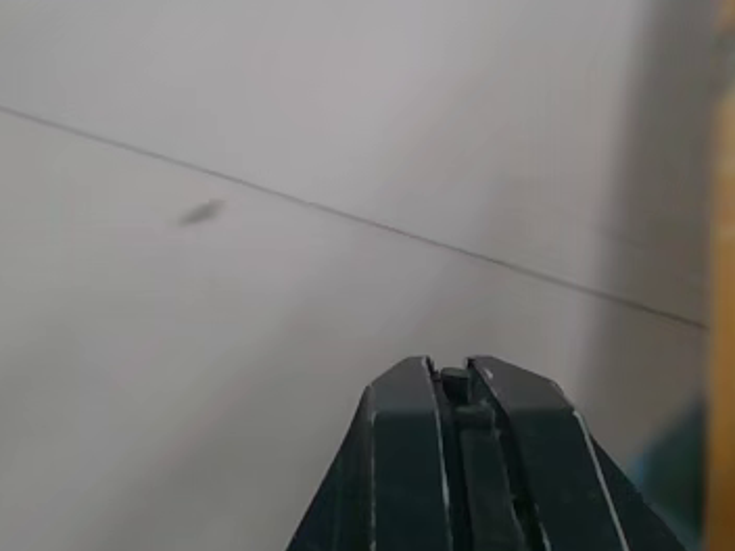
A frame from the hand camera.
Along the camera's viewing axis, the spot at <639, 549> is 6.4 centimeters out.
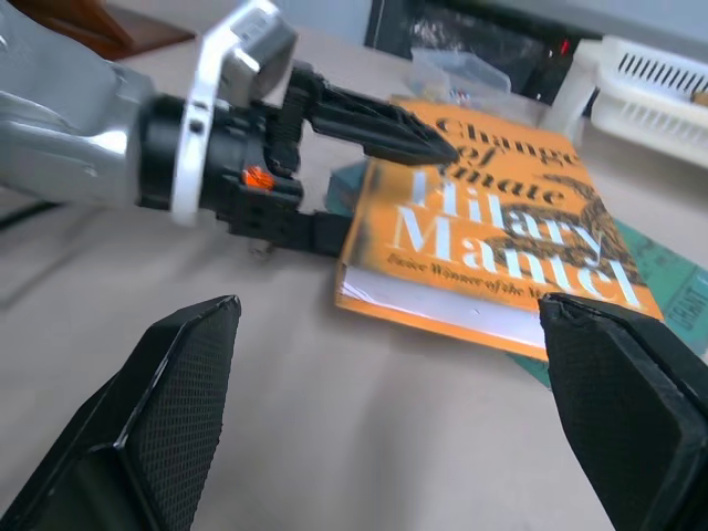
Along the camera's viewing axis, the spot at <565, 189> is 30.0 centimeters out.
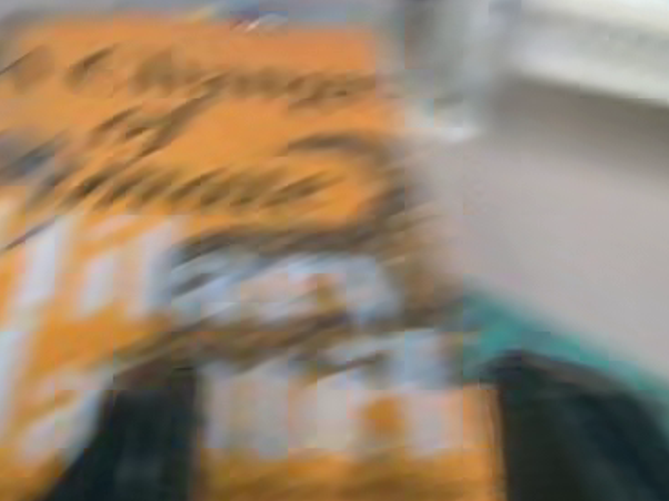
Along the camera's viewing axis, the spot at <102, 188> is 20.1 centimeters out.
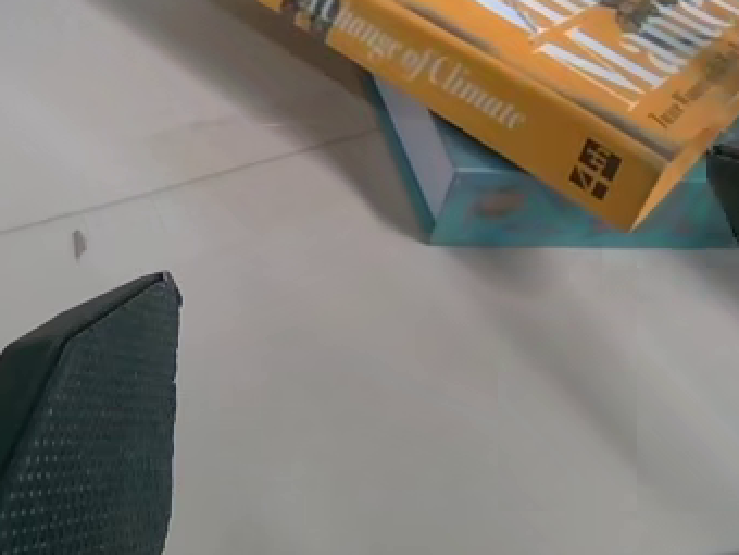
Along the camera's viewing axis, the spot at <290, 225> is 25.1 centimeters out.
